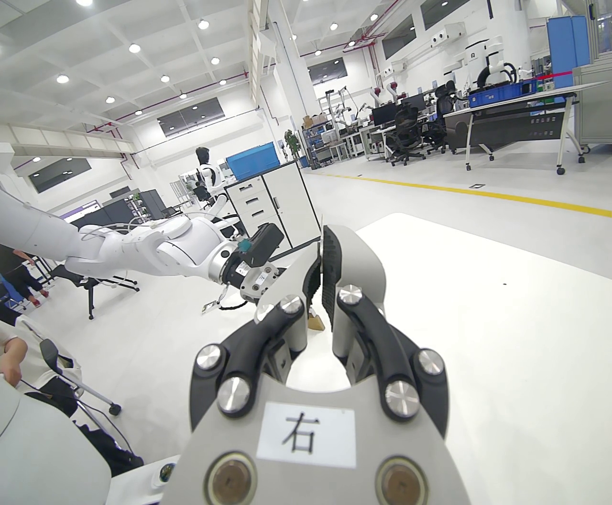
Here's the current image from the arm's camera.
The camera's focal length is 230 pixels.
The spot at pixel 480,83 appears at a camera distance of 3.18 meters.
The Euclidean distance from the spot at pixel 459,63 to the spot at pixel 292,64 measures 3.43 meters.
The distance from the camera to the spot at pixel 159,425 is 1.24 meters.
